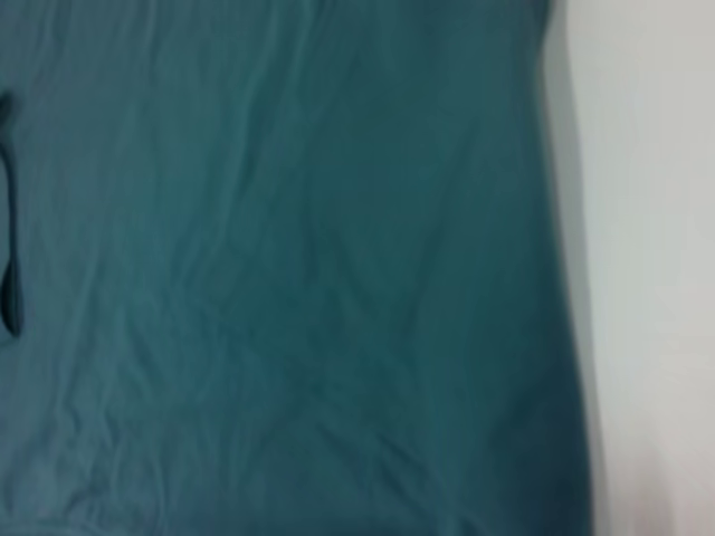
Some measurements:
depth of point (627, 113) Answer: The depth is 22.3 centimeters.
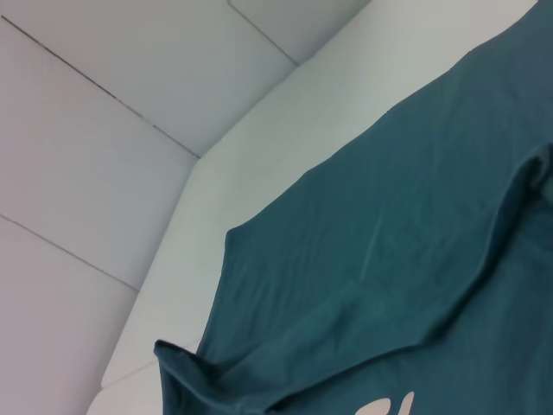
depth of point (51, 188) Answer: The depth is 100.5 centimeters.
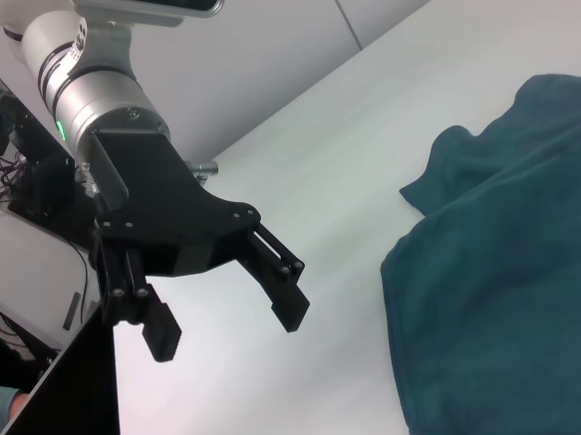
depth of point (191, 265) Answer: The depth is 27.6 centimeters.
